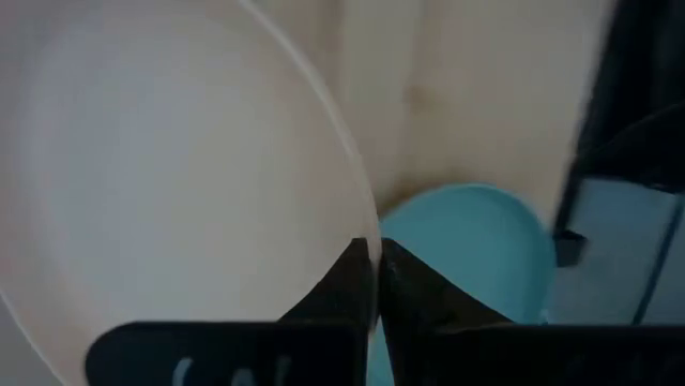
the depth at point (263,60)? A rough figure will do.
0.11 meters
What's the camera depth reading for the cream plate @ (161,182)? A rough figure will do.
0.13 meters
Okay, point (140,276) versus point (545,131): which one's closer to the camera?
point (140,276)
How far into the scene is point (358,235), counting from the camera? A rough figure will do.
0.12 meters
Is point (249,308) more distant from the camera than 0.3 meters?
no
what's the real distance the cream plate @ (161,182) to point (140,276)
A rough figure will do.
0.04 meters
Estimate the distance between the camera and point (496,46). A rough figure will do.
0.23 meters
For this image, determine the depth of point (492,134). A rough figure will do.
0.25 meters
